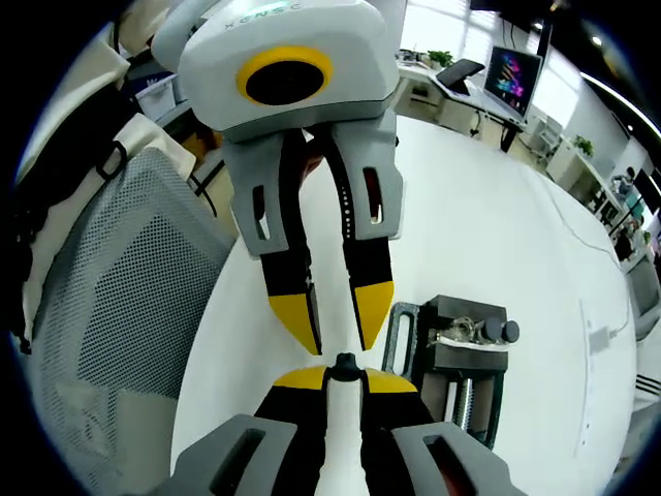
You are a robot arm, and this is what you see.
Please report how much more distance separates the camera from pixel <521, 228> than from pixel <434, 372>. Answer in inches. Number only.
5
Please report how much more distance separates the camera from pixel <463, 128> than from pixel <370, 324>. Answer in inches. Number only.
74
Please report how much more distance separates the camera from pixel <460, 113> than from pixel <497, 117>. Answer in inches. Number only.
59
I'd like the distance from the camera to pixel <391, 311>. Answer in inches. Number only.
8
